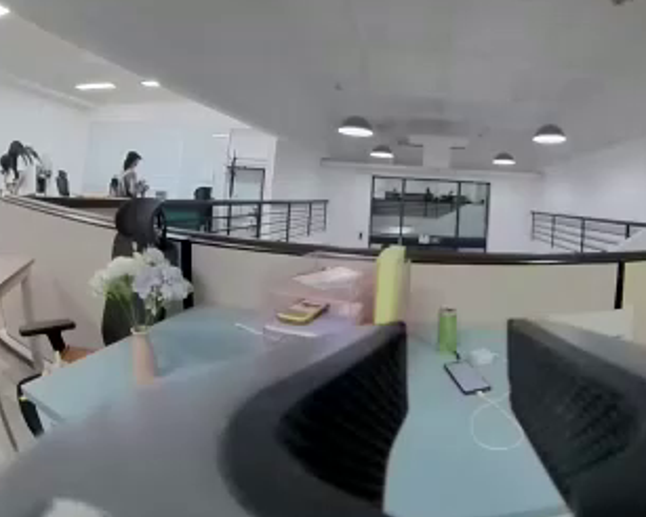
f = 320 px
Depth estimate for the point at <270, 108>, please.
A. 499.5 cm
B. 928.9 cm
A.
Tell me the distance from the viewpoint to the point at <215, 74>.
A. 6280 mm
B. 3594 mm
B.
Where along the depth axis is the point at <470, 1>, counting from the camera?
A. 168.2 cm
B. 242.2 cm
B.
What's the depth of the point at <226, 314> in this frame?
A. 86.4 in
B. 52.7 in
B.
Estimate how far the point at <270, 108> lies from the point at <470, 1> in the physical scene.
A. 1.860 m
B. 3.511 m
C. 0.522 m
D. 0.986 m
B.
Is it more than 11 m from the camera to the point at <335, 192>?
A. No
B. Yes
A.
